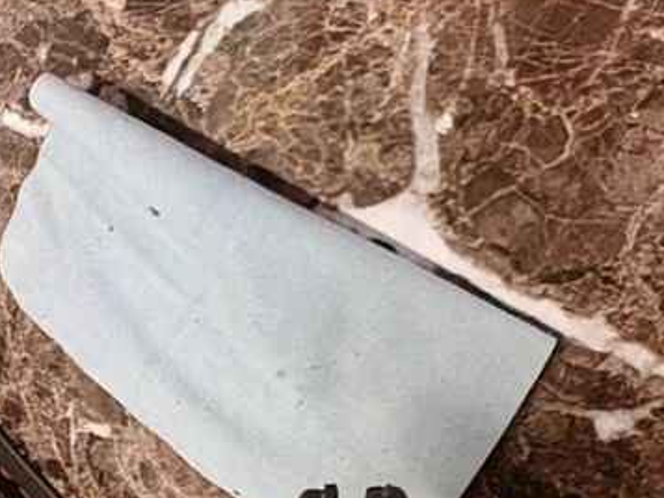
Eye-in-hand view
- the spot at pixel (222,0) depth (from camera): 14.6 centimeters.
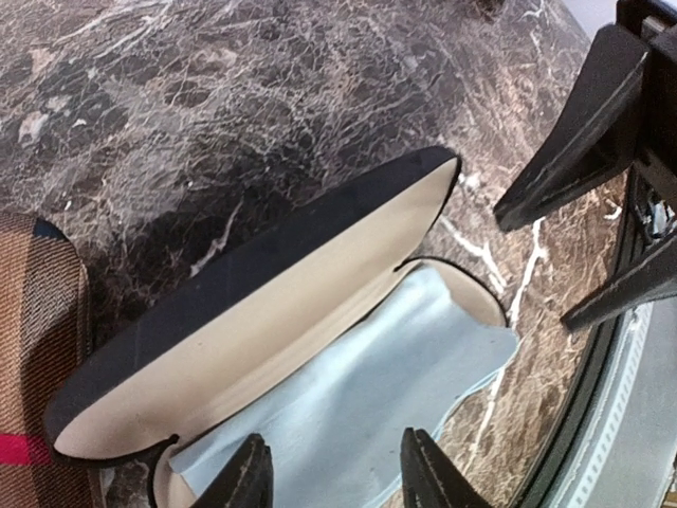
- the spot at pixel (296,463) depth (from camera): 11.3 centimeters.
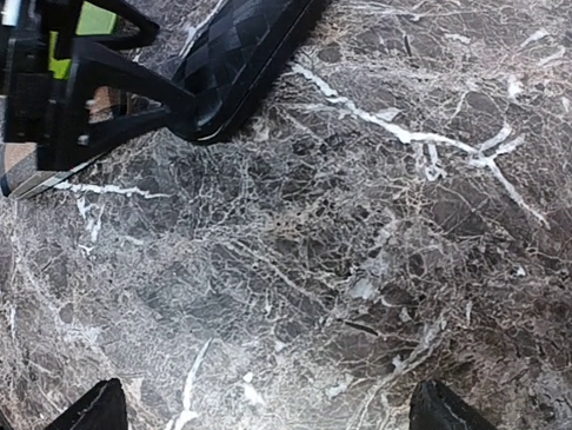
- the spot at pixel (268,72) depth (from camera): 23.1 centimeters.
